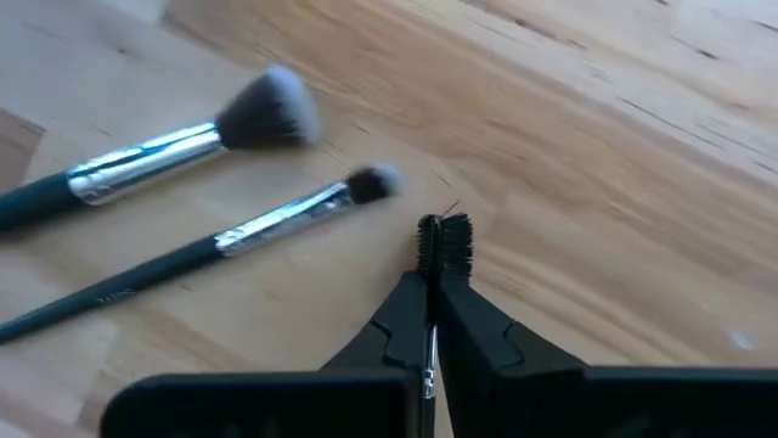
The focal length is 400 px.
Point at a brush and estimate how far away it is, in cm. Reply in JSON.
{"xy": [269, 117], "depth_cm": 10.0}
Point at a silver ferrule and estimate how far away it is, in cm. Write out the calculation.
Location: (130, 166)
Edge pixels: (138, 145), (152, 179)
Apparent size = √((152 - 138)² + (179 - 145)²) = 37 px
Physical size ≈ 1.0 cm
Distance = focal length × physical size / apparent size = 400 × 1.0 / 37 = 10.8 cm
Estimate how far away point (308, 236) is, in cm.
11.3
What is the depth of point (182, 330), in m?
0.116
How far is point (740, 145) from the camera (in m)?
0.104
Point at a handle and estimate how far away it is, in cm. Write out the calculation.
Location: (41, 200)
Edge pixels: (30, 183), (42, 219)
Apparent size = √((42 - 30)² + (219 - 183)²) = 38 px
Physical size ≈ 1.0 cm
Distance = focal length × physical size / apparent size = 400 × 1.0 / 38 = 10.5 cm
